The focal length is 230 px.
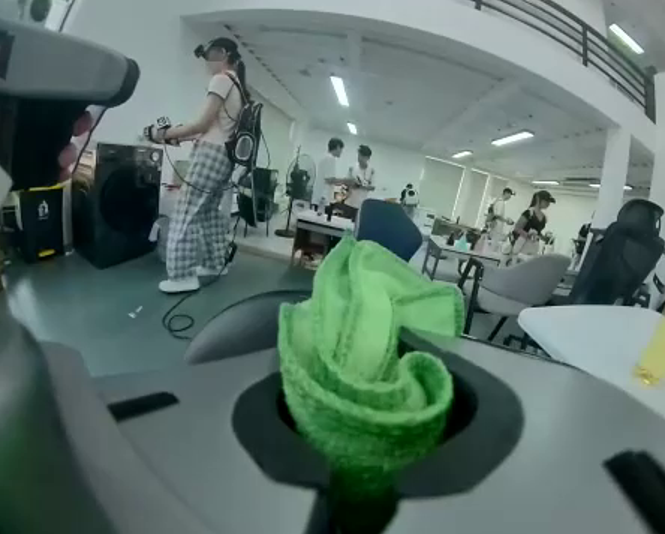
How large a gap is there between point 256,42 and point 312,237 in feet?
9.622

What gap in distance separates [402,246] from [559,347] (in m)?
1.000

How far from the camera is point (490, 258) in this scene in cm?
181.0

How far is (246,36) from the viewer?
83.81 inches

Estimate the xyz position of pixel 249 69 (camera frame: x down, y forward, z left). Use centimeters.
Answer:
(-318.3, 294.3, 160.4)

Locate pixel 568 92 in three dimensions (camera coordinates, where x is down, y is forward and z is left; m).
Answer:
(-1.606, 0.996, -2.225)

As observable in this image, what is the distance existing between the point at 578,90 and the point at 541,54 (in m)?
0.572

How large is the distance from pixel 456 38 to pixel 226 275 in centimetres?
279.4

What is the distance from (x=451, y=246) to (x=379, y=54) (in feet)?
8.172

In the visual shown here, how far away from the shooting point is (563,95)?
1073 mm

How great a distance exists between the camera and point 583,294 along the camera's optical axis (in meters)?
0.703

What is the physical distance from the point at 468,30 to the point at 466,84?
1.189 metres

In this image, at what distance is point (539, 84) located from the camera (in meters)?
1.139

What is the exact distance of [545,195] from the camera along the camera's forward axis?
185.4 centimetres

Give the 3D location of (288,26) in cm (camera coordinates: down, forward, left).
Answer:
(-270.8, 177.3, 70.1)

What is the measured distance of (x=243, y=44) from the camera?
234.0 centimetres

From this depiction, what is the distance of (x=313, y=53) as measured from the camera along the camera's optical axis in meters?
2.322

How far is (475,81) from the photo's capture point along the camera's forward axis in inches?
72.12
